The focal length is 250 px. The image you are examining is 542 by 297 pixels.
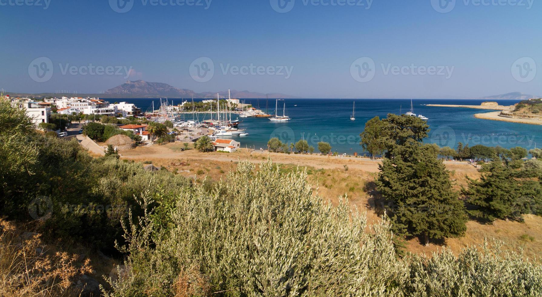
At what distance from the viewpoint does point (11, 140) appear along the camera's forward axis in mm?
6996

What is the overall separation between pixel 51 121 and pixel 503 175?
6697 cm

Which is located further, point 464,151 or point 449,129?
point 449,129

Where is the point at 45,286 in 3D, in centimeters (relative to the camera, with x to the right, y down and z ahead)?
(-397, 243, 432)

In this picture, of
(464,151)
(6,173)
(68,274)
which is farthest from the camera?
(464,151)

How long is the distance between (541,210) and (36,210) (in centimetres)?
2783

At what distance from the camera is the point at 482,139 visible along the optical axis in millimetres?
61062

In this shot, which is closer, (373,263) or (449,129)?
(373,263)

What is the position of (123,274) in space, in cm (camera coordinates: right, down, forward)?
(-276, 235, 461)

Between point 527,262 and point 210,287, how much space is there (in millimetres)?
7437

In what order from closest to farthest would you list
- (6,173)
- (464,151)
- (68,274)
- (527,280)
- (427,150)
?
(68,274) < (527,280) < (6,173) < (427,150) < (464,151)

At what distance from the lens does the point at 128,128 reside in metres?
56.7

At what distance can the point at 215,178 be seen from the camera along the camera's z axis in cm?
2320

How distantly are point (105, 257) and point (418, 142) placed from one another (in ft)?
75.5

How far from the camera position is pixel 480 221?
17109 millimetres

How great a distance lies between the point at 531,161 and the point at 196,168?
31.3 metres

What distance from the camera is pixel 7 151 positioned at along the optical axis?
6.84 m

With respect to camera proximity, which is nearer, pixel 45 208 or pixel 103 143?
pixel 45 208

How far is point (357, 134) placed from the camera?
71.9 m

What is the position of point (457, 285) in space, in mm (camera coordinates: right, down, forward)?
(4158, 3062, 5488)

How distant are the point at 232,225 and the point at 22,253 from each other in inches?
166

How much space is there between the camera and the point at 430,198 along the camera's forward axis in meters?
14.9

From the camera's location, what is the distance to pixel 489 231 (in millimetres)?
15438
